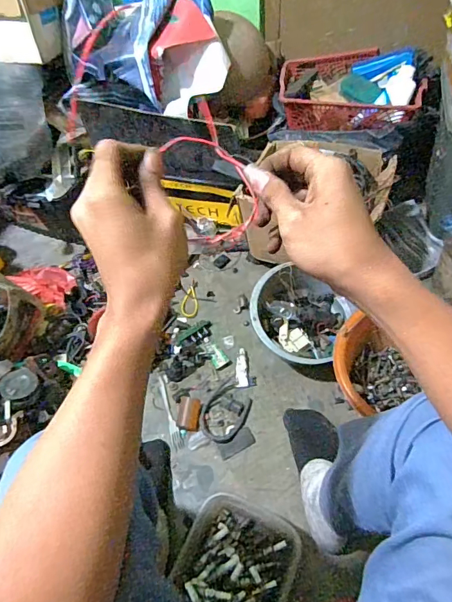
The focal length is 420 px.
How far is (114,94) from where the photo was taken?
0.925 meters

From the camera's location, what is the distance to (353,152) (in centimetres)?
90.9

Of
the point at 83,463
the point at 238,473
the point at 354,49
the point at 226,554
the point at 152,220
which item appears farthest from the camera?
the point at 354,49

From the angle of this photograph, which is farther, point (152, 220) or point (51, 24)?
point (51, 24)

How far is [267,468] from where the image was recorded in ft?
2.623

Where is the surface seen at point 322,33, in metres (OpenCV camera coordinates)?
(0.253, -0.703, 1.058)

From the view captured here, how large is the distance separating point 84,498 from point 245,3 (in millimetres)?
1175

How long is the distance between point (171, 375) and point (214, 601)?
40.7cm

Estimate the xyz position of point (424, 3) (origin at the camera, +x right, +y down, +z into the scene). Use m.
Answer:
(0.461, -0.691, 0.923)

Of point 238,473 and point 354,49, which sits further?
point 354,49

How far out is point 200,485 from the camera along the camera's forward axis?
79.5 cm

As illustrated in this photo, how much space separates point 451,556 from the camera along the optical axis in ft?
1.042

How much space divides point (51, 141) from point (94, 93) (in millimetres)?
220

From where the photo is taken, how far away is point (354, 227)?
28.6 cm

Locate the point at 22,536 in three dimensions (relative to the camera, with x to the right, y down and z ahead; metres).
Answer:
(-0.117, 0.135, 0.251)

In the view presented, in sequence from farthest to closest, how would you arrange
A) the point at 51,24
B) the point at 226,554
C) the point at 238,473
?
the point at 51,24 → the point at 238,473 → the point at 226,554

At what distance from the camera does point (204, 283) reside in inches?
41.70

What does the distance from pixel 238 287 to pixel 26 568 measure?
82.2cm

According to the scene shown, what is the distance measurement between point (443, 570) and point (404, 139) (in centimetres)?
90.5

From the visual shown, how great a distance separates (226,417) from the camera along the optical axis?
85.9cm

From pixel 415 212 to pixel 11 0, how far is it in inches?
40.59

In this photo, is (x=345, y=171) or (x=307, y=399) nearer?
(x=345, y=171)

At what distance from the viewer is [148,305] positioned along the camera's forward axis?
0.304 m
